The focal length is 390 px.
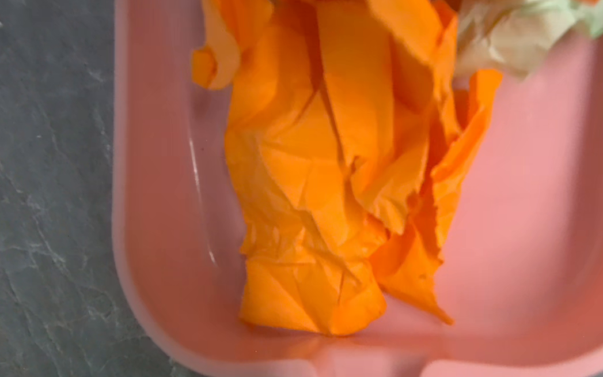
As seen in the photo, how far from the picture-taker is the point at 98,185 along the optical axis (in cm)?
15.3

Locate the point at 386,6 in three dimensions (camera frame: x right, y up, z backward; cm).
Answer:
(1.8, 3.3, -8.1)

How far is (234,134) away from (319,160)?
0.02 metres

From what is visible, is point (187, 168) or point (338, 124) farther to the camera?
point (187, 168)

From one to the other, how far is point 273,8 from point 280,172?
34 mm

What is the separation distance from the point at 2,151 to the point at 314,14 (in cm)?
12.8

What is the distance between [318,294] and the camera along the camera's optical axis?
0.10 meters

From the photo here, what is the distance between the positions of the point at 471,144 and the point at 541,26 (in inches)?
1.10

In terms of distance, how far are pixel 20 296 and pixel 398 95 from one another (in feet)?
0.52

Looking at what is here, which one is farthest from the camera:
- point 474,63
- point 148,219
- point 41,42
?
point 41,42

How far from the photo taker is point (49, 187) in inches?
6.26

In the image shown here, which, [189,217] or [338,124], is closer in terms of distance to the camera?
[338,124]

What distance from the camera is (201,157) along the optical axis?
13.5 cm

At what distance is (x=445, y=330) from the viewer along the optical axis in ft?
0.34

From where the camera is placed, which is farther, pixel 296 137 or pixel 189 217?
pixel 189 217

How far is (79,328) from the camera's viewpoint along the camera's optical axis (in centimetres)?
16.0

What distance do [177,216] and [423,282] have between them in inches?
3.00

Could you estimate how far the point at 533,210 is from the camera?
9.9 cm

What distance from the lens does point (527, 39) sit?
3.32 inches

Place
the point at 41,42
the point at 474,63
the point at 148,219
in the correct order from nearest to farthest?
the point at 474,63
the point at 148,219
the point at 41,42

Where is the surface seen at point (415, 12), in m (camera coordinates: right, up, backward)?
(0.024, 0.033, -0.081)

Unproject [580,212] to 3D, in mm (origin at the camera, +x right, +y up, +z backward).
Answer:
(76, -5, -94)

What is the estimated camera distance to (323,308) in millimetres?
103
